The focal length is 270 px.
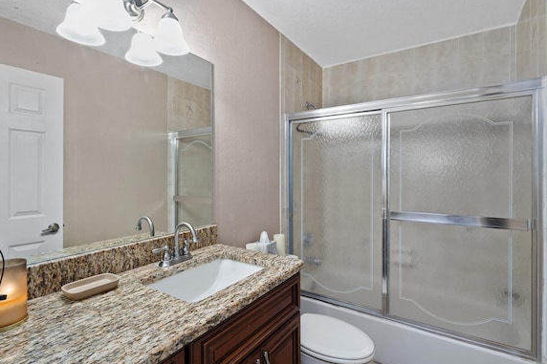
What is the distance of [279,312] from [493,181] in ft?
4.81

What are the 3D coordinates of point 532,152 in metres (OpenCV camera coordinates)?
(1.36, -0.16, 1.43)

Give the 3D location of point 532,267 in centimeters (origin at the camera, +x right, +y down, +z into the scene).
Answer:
(135, 44, 144)

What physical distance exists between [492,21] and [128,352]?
2.81 meters

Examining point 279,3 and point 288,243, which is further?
point 288,243

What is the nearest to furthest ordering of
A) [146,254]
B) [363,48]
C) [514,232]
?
[146,254], [514,232], [363,48]

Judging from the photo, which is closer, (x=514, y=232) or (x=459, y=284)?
(x=514, y=232)

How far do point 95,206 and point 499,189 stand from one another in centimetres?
208

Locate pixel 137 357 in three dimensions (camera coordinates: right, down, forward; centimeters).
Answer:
(-29, 37, 57)

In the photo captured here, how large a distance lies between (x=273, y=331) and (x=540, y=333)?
4.63 ft

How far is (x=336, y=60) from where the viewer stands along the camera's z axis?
8.58ft

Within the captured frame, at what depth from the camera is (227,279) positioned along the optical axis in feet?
4.21

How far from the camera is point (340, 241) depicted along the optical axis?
221 cm

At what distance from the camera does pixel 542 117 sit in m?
1.37

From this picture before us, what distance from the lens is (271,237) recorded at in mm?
1999

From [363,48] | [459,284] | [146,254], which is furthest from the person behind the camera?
[363,48]

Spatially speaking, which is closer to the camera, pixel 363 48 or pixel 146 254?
pixel 146 254

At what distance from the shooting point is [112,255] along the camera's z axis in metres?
1.04

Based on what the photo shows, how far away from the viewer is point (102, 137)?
1.06 metres

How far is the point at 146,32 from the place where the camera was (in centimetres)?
120

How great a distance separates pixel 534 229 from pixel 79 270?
210cm

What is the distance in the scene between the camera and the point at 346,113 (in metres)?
1.96

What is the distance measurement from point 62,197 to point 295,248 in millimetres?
1677
